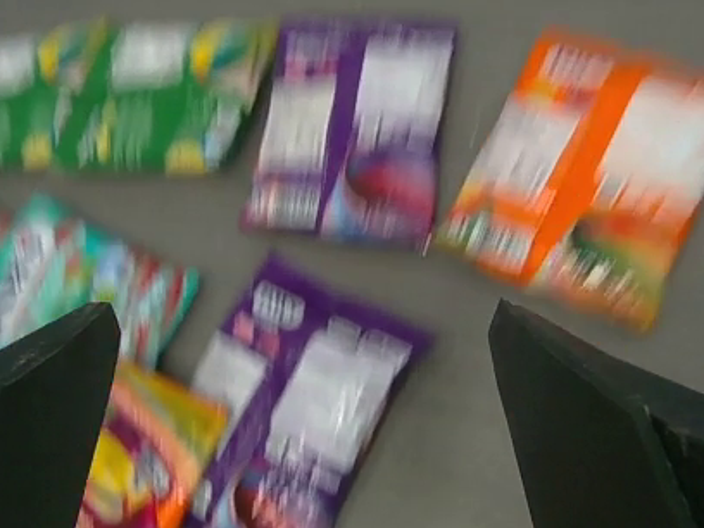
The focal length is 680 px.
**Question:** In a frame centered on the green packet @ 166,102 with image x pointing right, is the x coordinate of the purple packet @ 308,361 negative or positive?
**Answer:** Positive.

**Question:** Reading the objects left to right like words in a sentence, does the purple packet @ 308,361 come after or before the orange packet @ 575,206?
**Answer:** Before.

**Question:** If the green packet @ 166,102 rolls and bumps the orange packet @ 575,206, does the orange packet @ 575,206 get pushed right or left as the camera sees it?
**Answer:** Right.

